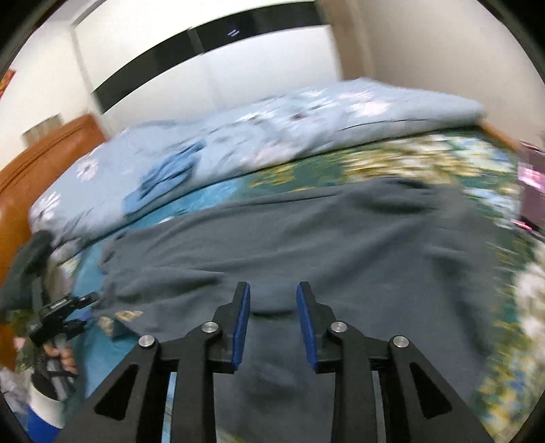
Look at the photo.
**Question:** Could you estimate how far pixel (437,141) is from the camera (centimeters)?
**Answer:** About 36.4 centimeters.

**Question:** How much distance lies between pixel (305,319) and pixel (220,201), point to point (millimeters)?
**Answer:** About 370 millimeters.

